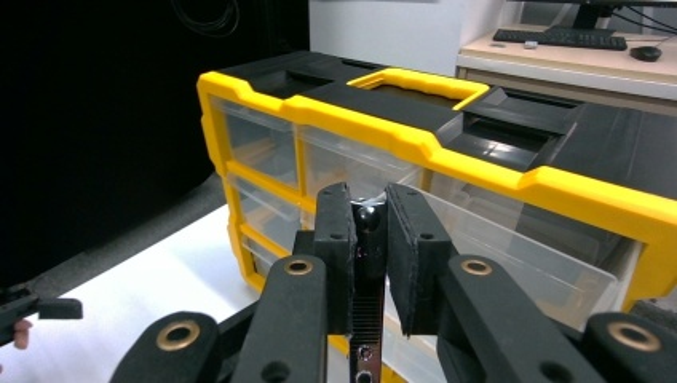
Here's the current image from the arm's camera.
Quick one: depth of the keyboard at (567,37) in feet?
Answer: about 4.4 feet
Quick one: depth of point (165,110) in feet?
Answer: about 4.6 feet
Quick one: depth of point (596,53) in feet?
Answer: about 3.9 feet
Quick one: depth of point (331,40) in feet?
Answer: about 5.0 feet
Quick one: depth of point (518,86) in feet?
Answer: about 3.9 feet
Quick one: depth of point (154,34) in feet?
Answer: about 4.1 feet
